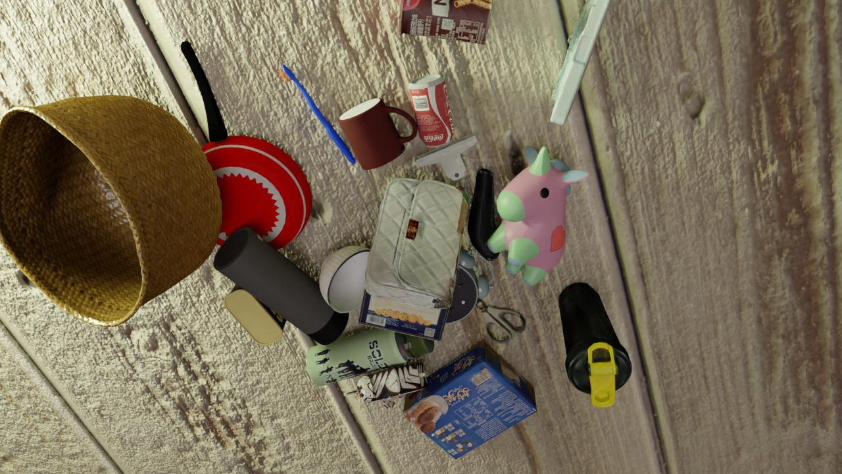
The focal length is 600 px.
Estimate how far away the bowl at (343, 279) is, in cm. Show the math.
Edge pixels: (345, 246), (344, 313)
Physical size across the line of sight ≈ 11.2 cm
Size in pixels = √((345 − 344)² + (313 − 246)²) = 67 px
Depth = focal length × physical size ÷ size in pixels = 600 × 11.2 ÷ 67 = 100.3 cm
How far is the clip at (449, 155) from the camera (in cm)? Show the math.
Edge pixels: (416, 163), (477, 139)
Physical size across the line of sight ≈ 10.2 cm
Size in pixels = √((477 − 416)² + (163 − 139)²) = 66 px
Depth = focal length × physical size ÷ size in pixels = 600 × 10.2 ÷ 66 = 92.7 cm
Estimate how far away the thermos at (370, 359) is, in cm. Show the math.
Edge pixels: (308, 375), (434, 341)
Physical size across the line of sight ≈ 23.8 cm
Size in pixels = √((434 − 308)² + (375 − 341)²) = 131 px
Depth = focal length × physical size ÷ size in pixels = 600 × 23.8 ÷ 131 = 109.0 cm
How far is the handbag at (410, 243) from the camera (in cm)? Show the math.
Edge pixels: (429, 180), (405, 304)
Physical size across the line of sight ≈ 19.3 cm
Size in pixels = √((429 − 405)² + (304 − 180)²) = 126 px
Depth = focal length × physical size ÷ size in pixels = 600 × 19.3 ÷ 126 = 91.9 cm
